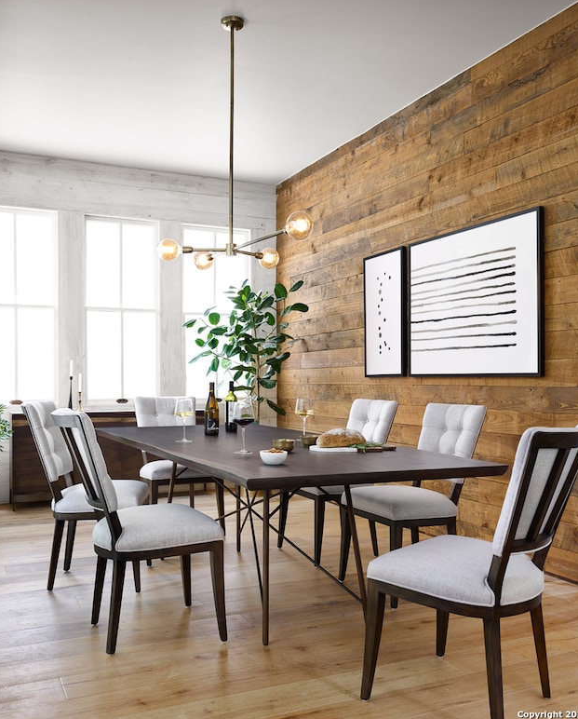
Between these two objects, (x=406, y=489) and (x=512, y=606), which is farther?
(x=406, y=489)

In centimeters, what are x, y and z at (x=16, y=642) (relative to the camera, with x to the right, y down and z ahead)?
(-107, 110, 272)

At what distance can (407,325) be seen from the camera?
16.1ft

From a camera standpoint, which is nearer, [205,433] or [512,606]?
[512,606]

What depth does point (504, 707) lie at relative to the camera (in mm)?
2148

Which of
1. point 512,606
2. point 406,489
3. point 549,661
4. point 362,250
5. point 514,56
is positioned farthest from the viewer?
point 362,250

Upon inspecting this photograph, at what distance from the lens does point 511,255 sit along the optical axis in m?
3.95

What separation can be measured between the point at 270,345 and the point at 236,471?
4.62 meters

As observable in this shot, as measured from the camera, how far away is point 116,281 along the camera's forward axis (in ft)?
21.3

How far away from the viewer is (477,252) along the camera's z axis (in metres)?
4.23

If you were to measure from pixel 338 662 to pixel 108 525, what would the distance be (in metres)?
0.99

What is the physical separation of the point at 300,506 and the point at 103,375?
2216mm

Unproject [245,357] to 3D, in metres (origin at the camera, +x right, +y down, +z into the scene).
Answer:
(-0.40, -0.02, 6.33)

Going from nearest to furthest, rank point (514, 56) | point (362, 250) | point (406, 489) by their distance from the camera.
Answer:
point (406, 489), point (514, 56), point (362, 250)

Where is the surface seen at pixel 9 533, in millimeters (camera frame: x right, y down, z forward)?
(-1881, 1170, 4695)

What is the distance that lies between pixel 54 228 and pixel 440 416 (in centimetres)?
423

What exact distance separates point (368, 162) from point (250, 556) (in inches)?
124

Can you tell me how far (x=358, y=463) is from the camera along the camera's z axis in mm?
2588

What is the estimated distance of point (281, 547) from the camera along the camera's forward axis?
4.21 metres

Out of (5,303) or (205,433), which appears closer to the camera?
(205,433)

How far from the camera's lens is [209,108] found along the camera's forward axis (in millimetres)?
5060

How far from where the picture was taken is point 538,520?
6.52 feet

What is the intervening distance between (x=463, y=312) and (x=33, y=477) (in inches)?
140
